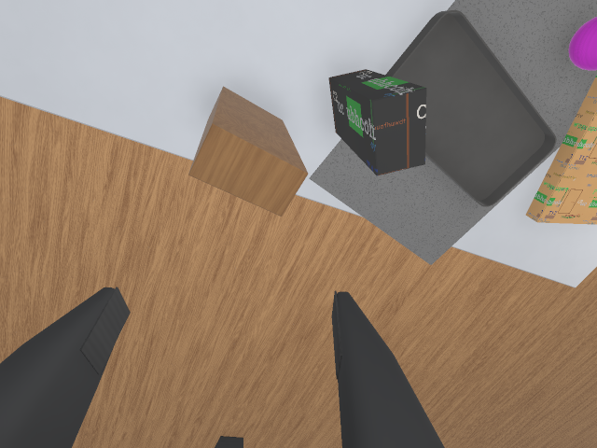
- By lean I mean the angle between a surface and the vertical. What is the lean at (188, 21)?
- 90°
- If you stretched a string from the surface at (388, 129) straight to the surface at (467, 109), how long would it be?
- 219mm
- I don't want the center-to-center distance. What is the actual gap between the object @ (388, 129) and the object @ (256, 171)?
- 61mm
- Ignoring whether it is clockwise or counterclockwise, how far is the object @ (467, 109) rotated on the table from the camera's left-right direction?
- 39°
